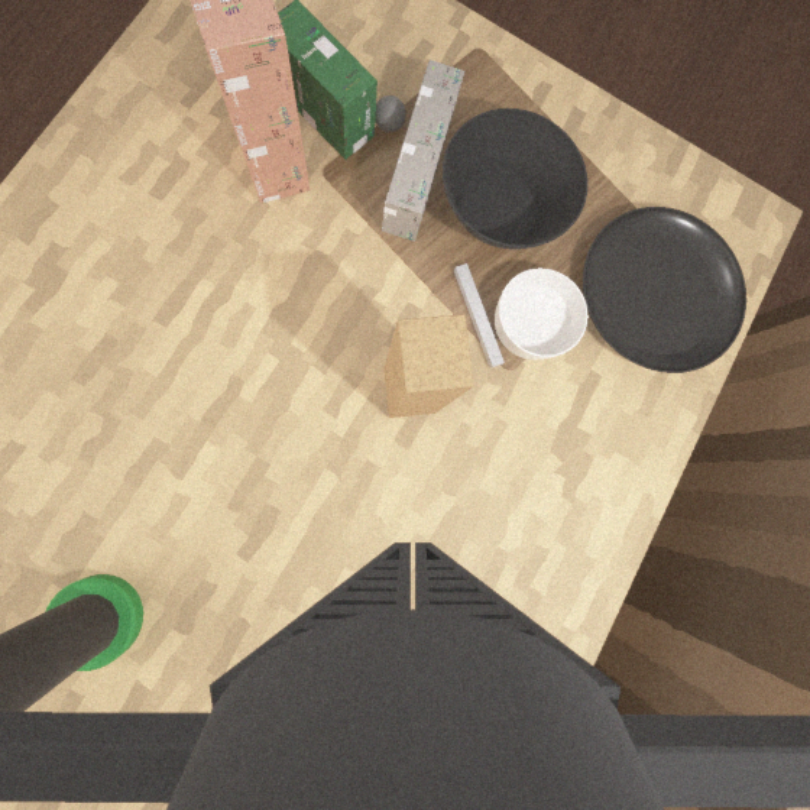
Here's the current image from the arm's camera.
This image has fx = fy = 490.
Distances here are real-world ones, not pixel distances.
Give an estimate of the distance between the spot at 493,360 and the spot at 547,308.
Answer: Roughly 99 millimetres.
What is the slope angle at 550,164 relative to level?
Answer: Roughly 63°.
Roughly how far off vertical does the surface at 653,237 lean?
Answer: Roughly 87°.
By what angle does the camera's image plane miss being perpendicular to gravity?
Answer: Roughly 10°.
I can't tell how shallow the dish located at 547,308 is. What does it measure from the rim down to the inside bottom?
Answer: Roughly 31 millimetres.
